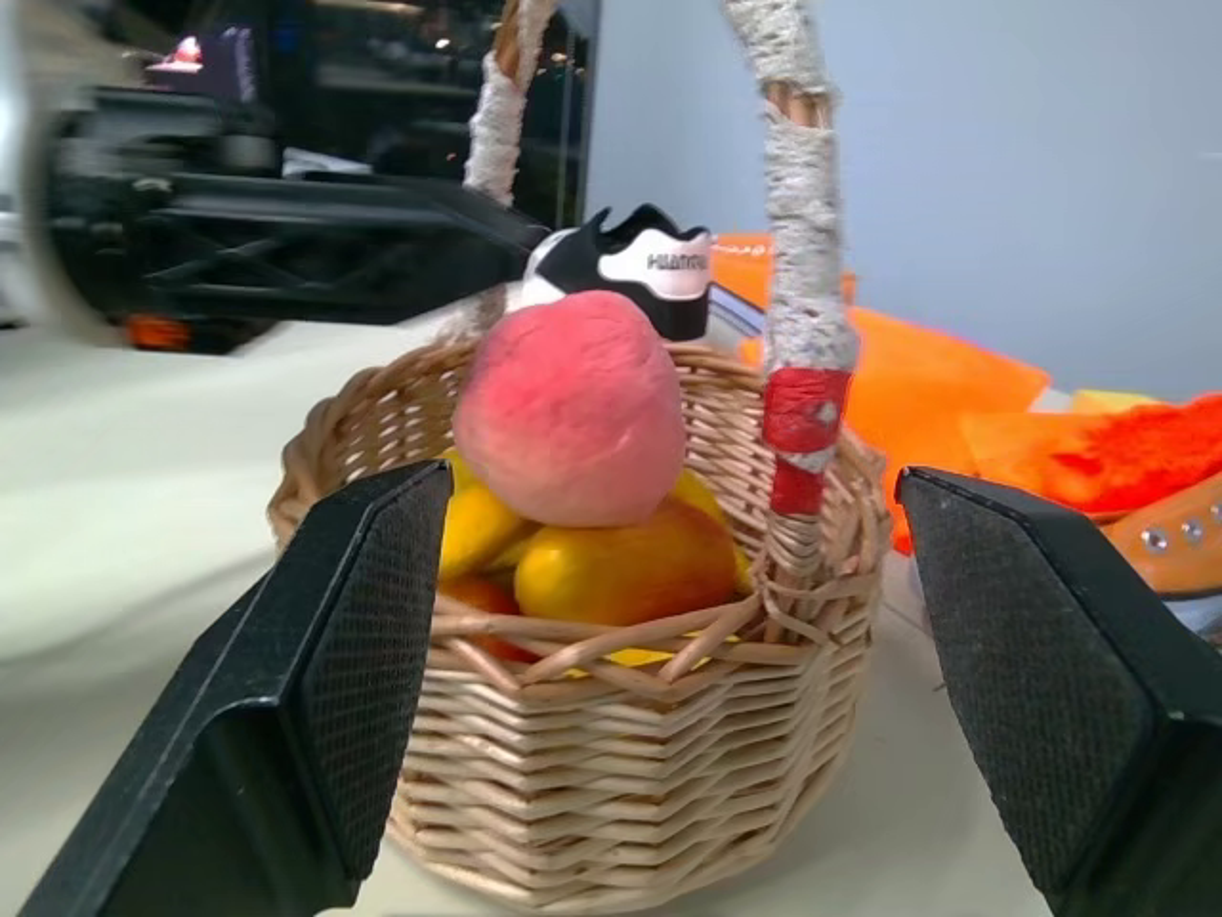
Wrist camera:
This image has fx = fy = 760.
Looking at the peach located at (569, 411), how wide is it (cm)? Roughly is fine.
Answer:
6 centimetres
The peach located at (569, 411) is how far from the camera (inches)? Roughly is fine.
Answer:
8 inches
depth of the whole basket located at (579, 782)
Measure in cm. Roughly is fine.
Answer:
17 centimetres
